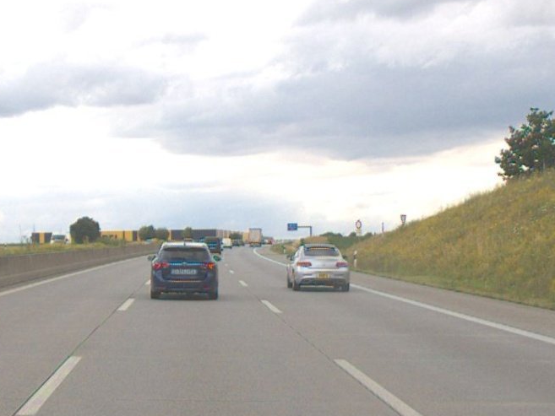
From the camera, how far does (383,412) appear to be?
1248 cm

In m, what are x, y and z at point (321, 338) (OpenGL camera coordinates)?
(0.69, -1.98, -21.70)

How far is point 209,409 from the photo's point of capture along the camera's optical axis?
1244 cm

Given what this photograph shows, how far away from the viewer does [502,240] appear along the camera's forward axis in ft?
201

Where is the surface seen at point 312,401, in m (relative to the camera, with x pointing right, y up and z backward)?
(0.33, -1.79, -13.24)

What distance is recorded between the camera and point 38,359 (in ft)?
56.7

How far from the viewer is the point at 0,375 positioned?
1531 cm

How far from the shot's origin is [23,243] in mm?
51322

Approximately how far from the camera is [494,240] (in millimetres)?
65369

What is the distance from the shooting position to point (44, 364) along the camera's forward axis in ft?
54.5

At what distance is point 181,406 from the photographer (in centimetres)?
1255
